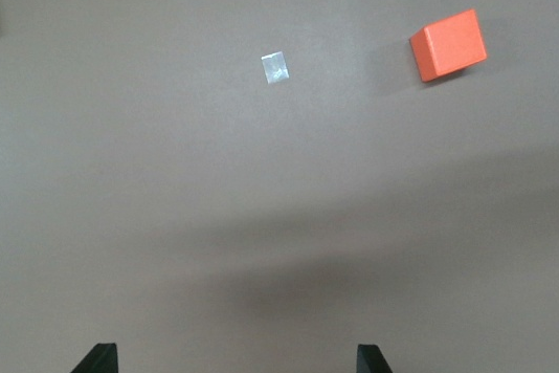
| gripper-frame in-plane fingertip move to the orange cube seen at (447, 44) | 0.186 meters to the right, 0.191 meters up. |
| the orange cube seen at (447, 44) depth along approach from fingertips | 0.240 meters. |
